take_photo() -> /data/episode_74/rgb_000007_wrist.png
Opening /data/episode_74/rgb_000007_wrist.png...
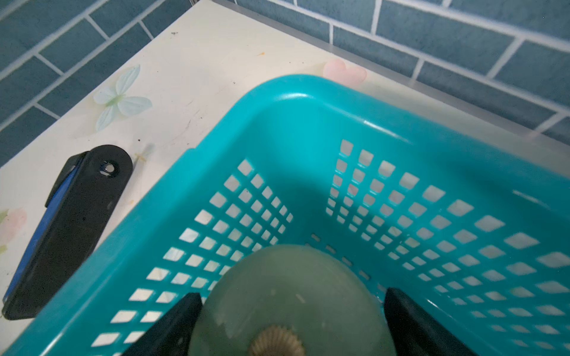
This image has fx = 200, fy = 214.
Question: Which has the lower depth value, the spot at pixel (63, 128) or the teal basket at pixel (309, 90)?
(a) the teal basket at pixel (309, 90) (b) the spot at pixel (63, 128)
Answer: (a) the teal basket at pixel (309, 90)

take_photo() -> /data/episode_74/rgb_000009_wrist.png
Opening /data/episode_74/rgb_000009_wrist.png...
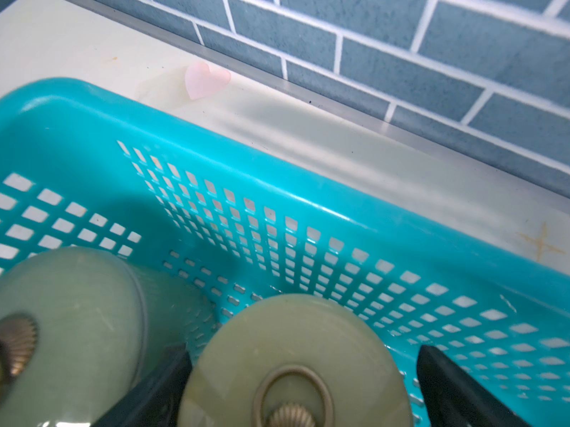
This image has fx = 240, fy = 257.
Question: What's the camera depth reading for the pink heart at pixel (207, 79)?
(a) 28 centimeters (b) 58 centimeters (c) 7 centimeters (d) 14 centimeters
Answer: (a) 28 centimeters

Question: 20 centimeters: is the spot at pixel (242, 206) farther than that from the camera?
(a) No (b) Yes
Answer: (a) No

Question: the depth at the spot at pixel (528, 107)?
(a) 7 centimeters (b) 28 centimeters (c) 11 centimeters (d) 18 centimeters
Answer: (d) 18 centimeters

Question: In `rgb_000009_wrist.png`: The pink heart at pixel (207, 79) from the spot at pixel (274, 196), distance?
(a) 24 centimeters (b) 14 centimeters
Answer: (a) 24 centimeters

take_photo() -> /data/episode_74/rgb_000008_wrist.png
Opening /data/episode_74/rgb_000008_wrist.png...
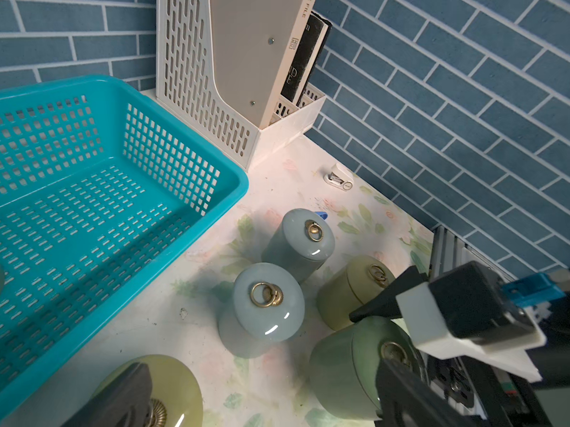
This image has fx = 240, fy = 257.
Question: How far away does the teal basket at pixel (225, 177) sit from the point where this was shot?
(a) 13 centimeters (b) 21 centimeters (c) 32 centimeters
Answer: (c) 32 centimeters

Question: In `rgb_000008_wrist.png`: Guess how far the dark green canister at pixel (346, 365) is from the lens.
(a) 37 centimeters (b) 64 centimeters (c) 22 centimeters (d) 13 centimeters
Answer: (c) 22 centimeters

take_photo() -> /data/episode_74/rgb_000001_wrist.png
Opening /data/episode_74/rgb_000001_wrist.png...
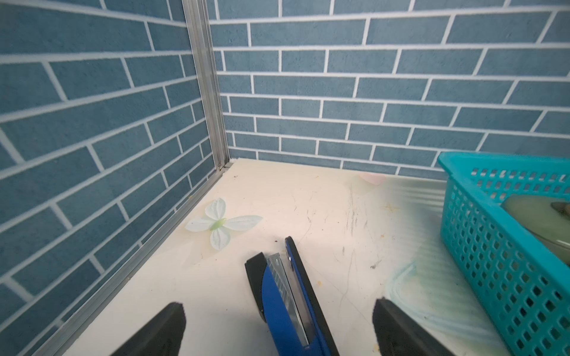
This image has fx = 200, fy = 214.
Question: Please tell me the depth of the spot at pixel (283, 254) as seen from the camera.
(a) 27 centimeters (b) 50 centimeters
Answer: (a) 27 centimeters

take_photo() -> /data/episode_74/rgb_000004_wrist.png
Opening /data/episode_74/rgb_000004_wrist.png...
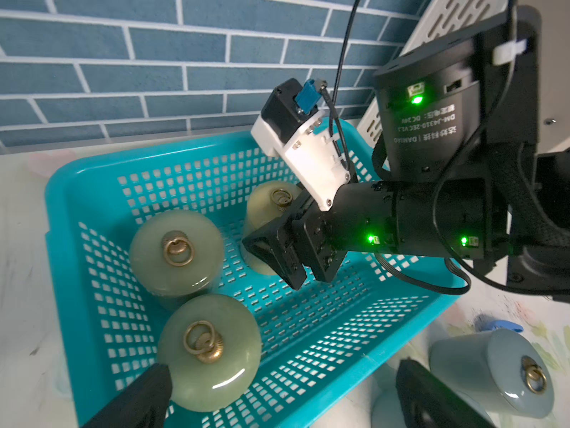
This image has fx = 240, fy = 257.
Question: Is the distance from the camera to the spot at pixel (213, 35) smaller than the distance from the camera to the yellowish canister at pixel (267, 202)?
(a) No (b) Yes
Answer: (a) No

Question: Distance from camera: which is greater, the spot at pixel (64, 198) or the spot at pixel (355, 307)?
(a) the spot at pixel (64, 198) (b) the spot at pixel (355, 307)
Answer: (b) the spot at pixel (355, 307)

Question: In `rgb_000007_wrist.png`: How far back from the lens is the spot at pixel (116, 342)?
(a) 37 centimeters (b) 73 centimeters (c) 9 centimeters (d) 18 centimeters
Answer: (c) 9 centimeters

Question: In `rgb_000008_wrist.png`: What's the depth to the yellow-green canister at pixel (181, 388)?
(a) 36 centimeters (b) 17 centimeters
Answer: (b) 17 centimeters

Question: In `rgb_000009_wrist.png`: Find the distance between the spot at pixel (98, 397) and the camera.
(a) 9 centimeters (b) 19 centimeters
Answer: (a) 9 centimeters

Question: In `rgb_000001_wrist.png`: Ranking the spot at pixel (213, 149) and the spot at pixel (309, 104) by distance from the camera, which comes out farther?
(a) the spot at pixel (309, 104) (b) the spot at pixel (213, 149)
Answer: (b) the spot at pixel (213, 149)

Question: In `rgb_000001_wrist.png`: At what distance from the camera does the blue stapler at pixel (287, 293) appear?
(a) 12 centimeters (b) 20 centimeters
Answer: (b) 20 centimeters

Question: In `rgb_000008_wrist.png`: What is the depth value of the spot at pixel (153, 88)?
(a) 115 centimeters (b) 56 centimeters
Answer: (b) 56 centimeters

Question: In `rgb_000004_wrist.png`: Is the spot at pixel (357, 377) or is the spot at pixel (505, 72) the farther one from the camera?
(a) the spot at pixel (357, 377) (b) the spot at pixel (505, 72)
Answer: (a) the spot at pixel (357, 377)

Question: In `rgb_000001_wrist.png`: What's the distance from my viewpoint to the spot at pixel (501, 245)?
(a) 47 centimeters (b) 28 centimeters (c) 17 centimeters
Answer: (c) 17 centimeters

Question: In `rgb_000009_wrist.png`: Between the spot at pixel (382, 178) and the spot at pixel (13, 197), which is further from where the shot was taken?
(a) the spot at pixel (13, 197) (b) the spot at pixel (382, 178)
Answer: (b) the spot at pixel (382, 178)

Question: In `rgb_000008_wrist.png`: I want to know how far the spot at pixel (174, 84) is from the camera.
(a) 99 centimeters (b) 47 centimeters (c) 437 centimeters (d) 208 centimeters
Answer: (b) 47 centimeters

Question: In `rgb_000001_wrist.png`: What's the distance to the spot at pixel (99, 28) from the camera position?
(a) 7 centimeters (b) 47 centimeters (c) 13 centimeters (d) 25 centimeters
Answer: (d) 25 centimeters

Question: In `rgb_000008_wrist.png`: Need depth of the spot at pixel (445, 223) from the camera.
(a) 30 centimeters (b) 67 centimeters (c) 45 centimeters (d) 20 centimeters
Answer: (b) 67 centimeters

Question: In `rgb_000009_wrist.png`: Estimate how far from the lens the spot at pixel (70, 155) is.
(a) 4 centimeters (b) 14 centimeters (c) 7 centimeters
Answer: (b) 14 centimeters

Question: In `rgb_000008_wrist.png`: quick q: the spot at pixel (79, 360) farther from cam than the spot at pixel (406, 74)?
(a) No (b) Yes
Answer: (a) No

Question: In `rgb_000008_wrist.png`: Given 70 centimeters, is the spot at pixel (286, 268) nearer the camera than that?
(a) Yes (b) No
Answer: (a) Yes

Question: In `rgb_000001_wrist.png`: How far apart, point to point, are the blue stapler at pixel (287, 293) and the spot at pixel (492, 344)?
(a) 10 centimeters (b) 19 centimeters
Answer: (b) 19 centimeters

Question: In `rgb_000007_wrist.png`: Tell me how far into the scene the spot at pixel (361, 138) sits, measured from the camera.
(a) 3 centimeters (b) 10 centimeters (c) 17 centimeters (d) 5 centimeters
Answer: (b) 10 centimeters

